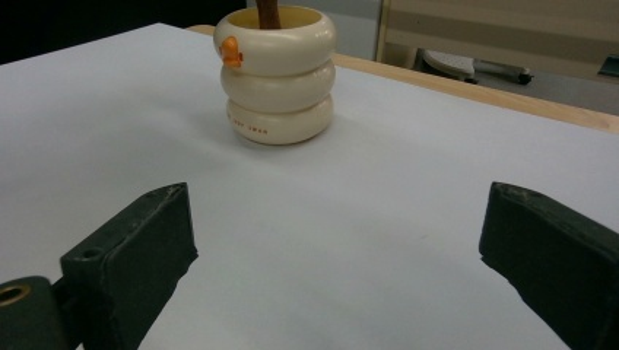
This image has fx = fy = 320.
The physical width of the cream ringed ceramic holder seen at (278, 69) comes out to 96mm.
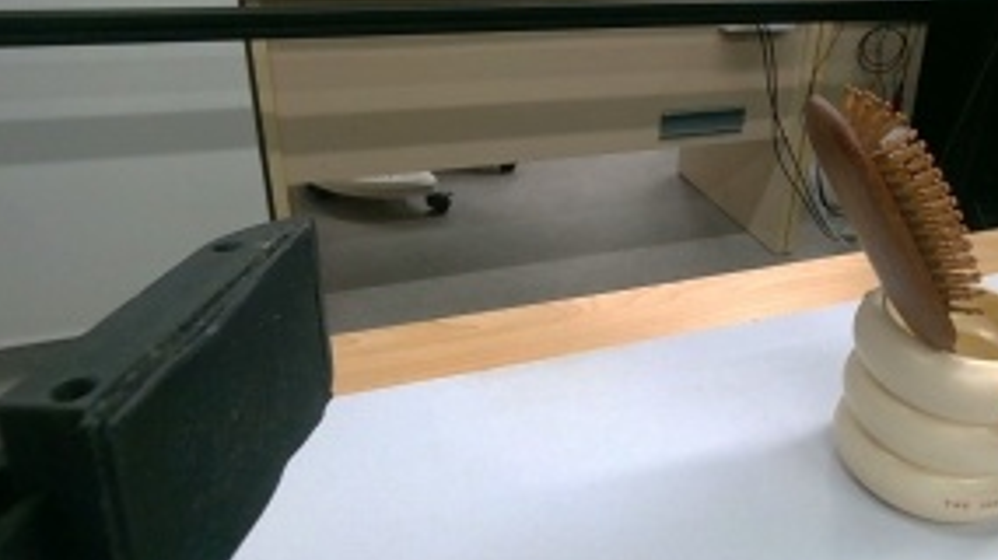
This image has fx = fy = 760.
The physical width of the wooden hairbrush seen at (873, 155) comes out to 41mm.
